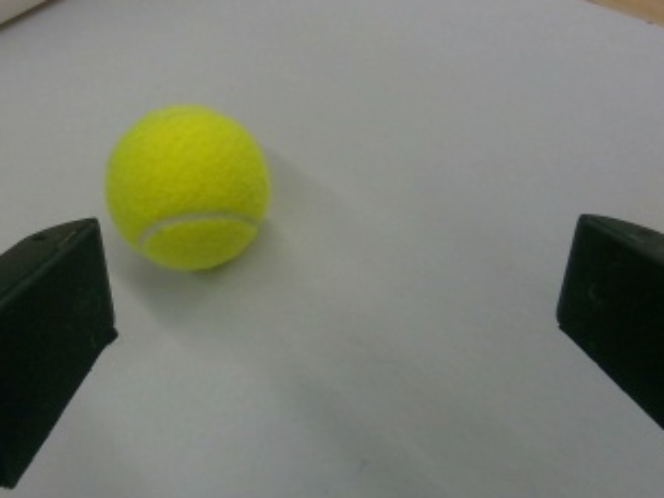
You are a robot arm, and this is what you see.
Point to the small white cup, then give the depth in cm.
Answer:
This photo doesn't show any small white cup.
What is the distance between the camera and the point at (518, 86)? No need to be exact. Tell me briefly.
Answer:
Around 28 cm.
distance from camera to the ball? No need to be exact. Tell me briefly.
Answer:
Close to 16 cm.
